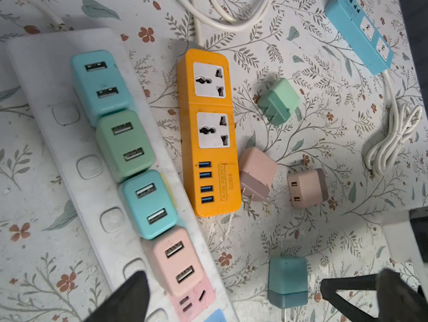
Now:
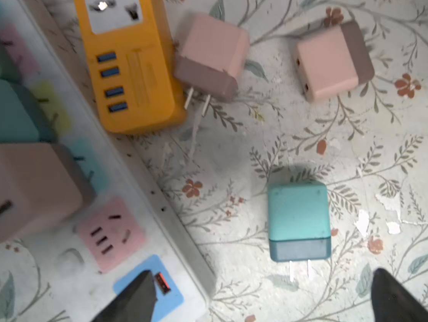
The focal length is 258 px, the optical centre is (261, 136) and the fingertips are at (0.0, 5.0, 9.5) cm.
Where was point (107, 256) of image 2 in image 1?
[186, 312]
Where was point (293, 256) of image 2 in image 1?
[291, 304]
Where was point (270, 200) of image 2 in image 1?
[273, 268]
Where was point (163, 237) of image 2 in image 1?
[226, 295]
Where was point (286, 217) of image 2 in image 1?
[288, 278]
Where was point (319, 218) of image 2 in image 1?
[303, 278]
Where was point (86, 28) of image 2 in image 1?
[195, 142]
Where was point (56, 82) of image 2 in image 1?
[169, 175]
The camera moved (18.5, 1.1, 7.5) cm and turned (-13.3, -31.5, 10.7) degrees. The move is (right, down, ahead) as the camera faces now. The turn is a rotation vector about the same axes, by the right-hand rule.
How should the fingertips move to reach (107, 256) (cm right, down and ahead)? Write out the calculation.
In image 1: (186, 312)
Lens distortion: small
Corrected for the turn = (186, 312) rotated by (13.3, 31.5, -10.7) degrees = (358, 234)
Shift in x = 358 − 107 = 251 px
Pixels from centre = 358 − 261 = 97 px
Depth = (focal length × move right − pixels from centre × move ahead) / shift = (258 × 18.5 − 97 × 7.5) / 251 = (4773 − 727.5) / 251 = 4045.5 / 251 = 16.1 cm
Right of the camera ≈ -9.7 cm
Down from the camera ≈ 7.0 cm
From the fingertips = (right, down, depth) − fingertips = (-9.7, 7.0, 16.1) − (0.0, 5.0, 9.5) = (-9.7, 2.0, 6.6) cm
If I closed now, would that point be between the fingertips? no
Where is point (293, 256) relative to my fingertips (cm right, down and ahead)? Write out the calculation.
In image 1: (291, 304)
Lens distortion: small
Corrected for the turn = (291, 304) rotated by (13.3, 31.5, -10.7) degrees = (481, 237)
Shift in x = 481 − 293 = 188 px
Pixels from centre = 481 − 261 = 220 px
Depth = (focal length × move right − pixels from centre × move ahead) / shift = (258 × 18.5 − 220 × 7.5) / 188 = (4773 − 1650) / 188 = 3123 / 188 = 16.6 cm
Right of the camera ≈ 2.0 cm
Down from the camera ≈ 7.2 cm
From the fingertips = (right, down, depth) − fingertips = (2.0, 7.2, 16.6) − (0.0, 5.0, 9.5) = (2.0, 2.2, 7.1) cm
If I closed now, would that point be between the fingertips? no
